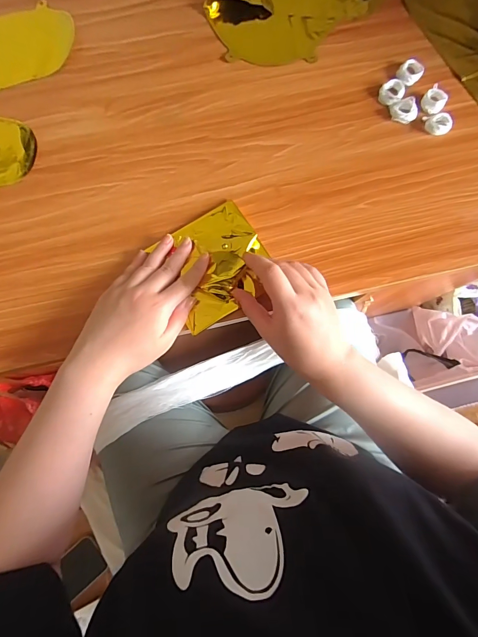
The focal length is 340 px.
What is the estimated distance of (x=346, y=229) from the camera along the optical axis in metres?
0.403

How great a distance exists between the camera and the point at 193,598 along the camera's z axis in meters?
0.235

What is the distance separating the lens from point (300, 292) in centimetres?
31.8

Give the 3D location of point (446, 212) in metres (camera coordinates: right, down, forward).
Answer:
(0.249, -0.128, 0.415)

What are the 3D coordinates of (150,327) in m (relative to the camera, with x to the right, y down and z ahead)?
(-0.088, 0.009, 0.337)

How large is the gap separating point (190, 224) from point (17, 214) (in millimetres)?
204

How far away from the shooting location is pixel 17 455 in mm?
318

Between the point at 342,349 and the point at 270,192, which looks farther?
the point at 270,192

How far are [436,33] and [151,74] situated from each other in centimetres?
38.3

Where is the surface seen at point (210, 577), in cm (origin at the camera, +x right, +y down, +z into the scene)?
(-2.1, 18.5, 24.7)

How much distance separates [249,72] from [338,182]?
191 millimetres

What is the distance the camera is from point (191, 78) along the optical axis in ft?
1.422

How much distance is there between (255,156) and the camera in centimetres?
41.6

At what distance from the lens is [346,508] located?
0.265m

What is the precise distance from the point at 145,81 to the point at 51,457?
455 mm

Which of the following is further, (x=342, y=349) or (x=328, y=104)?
(x=328, y=104)

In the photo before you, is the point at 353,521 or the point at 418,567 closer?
the point at 418,567

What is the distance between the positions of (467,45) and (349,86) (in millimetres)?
165

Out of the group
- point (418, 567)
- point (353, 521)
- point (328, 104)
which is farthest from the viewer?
point (328, 104)

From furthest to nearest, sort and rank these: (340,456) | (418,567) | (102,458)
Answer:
(102,458), (340,456), (418,567)

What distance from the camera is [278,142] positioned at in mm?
420

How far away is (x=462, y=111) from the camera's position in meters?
0.439

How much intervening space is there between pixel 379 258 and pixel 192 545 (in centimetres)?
34.2
